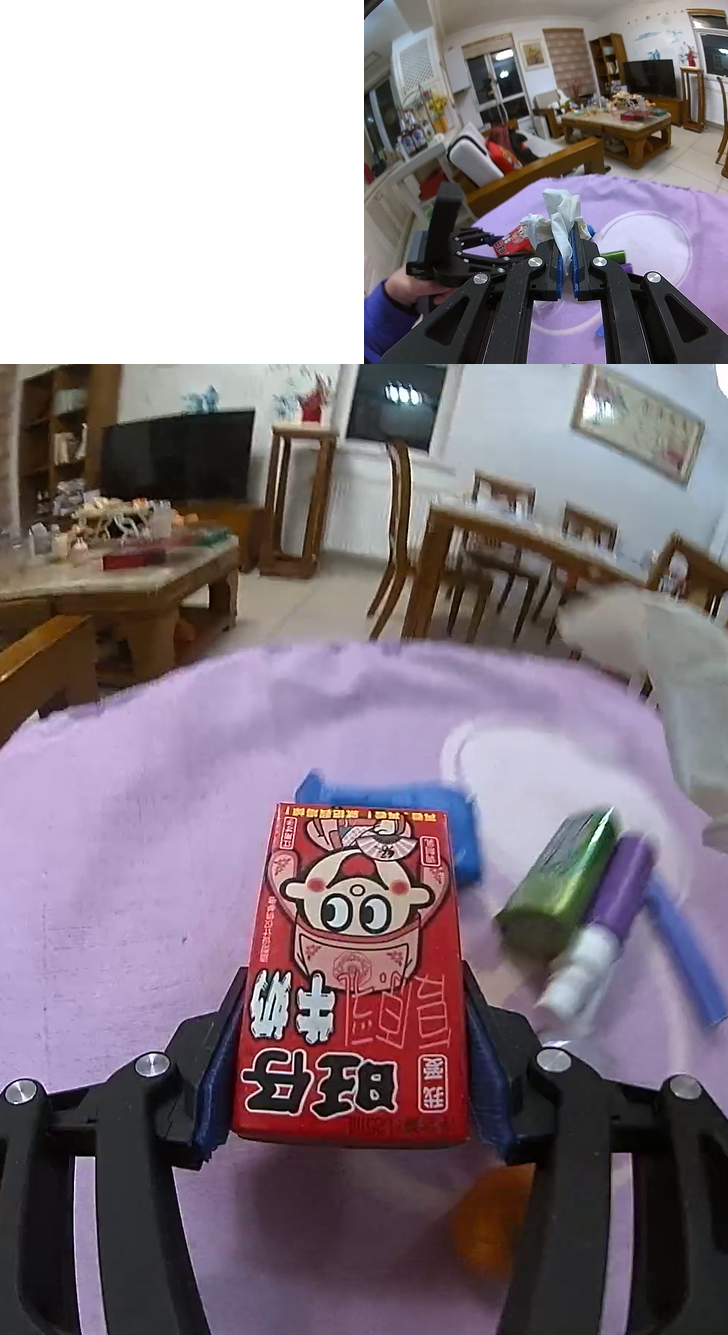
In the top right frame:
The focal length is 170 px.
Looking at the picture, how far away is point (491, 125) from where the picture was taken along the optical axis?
10.578ft

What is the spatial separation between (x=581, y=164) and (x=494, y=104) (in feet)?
9.362

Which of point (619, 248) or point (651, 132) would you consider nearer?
point (619, 248)

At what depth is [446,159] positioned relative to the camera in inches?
35.30

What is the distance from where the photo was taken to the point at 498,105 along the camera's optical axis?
3.168 m

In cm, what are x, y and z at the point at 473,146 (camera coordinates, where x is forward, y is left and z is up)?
(86.0, 38.9, 18.8)

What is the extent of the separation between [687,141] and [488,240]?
2609 millimetres

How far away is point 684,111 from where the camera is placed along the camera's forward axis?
2.068 meters

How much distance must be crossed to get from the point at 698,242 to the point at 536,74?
150.93 inches

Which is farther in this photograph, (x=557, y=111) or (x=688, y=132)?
(x=557, y=111)

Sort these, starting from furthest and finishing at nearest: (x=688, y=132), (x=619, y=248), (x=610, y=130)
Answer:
(x=688, y=132), (x=610, y=130), (x=619, y=248)

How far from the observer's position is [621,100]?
192.7cm

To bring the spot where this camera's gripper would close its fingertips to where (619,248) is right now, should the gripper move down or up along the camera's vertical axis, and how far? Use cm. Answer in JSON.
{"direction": "down", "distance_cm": 6.4}

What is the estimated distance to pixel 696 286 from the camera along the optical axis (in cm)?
12.9

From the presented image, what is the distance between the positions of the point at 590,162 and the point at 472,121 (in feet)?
9.227

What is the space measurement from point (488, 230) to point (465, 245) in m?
0.150

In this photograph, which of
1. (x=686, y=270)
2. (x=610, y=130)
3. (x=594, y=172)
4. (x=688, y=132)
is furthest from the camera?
(x=688, y=132)

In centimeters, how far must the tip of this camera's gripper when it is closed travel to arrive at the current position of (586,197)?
24.3

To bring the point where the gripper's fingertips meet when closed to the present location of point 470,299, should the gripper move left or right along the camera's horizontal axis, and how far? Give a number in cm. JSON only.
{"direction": "left", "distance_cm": 4.6}

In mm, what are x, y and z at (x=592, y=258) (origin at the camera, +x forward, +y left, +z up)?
(80, -23, -39)

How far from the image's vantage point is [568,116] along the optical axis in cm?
231.3

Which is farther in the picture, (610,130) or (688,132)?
(688,132)

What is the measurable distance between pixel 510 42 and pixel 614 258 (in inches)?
157.20

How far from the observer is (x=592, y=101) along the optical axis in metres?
2.335

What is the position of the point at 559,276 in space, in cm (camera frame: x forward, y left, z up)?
(7.8, -0.6, -4.7)

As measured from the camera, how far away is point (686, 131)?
2.021 m

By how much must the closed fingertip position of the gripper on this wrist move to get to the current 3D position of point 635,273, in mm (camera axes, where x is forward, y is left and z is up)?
(69, -110, -88)
